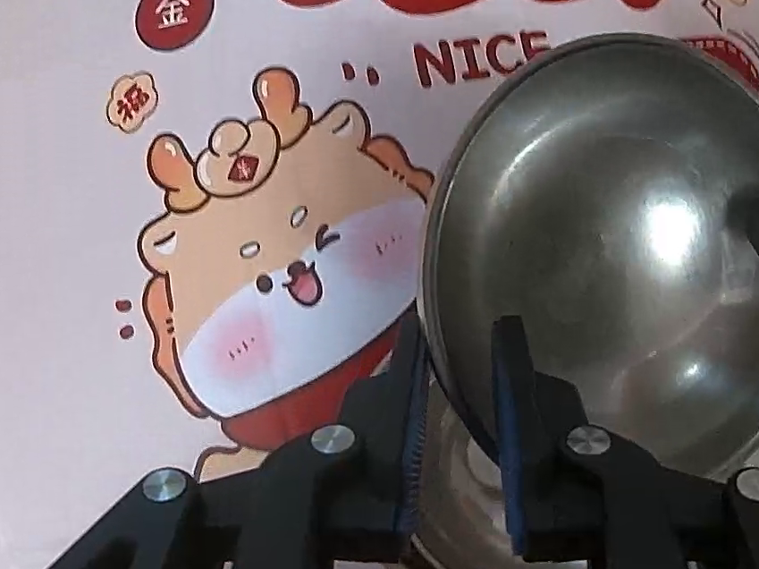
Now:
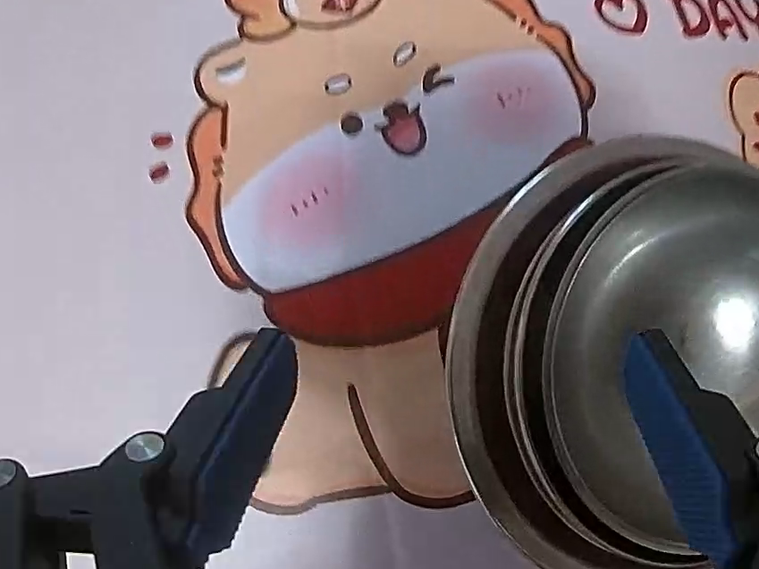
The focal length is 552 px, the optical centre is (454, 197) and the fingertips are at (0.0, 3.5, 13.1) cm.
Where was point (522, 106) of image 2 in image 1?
[396, 251]
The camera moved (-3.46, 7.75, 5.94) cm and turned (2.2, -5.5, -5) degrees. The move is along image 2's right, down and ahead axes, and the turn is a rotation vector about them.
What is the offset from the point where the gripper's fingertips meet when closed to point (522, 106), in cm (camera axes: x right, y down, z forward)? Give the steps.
Same point in image 1: (396, 251)
Lens distortion: small
Without the rotation = (396, 251) rotated by (-2.2, 5.5, 5) degrees = (444, 269)
Shift in y = 269 − 106 = 163 px
Pixels from centre = 269 − 197 = 72 px
Depth = (focal length × move down − pixels from centre × move ahead) / shift = (552 × 7.75 − 72 × 5.94) / 163 = (4278 − 427.68) / 163 = 3850.32 / 163 = 23.6 cm
Right of the camera = (x − centre x) × depth / focal length = (522 − 454) × 23.6 / 552 = 2.9 cm
Down from the camera = (y − centre y) × depth / focal length = (106 − 197) × 23.6 / 552 = -3.9 cm
From the fingertips = (right, down, depth) − fingertips = (2.9, -3.9, 23.6) − (0.0, 3.5, 13.1) = (2.9, -7.4, 10.5) cm
Between the fingers? no
